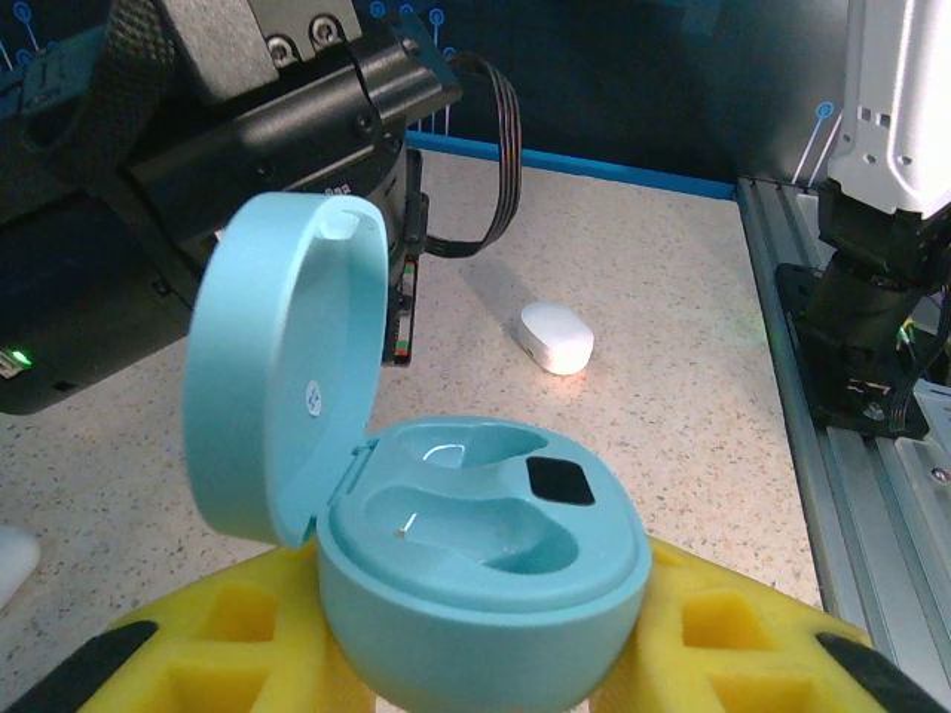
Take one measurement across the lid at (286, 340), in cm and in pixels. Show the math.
Physical span ≈ 3.6 cm
Endpoints: (258, 539), (307, 195)
Span in the image = sqrt((307 - 258)^2 + (539 - 195)^2) = 347 px
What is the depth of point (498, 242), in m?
0.529
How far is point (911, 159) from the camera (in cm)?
30.5
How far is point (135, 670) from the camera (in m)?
0.054
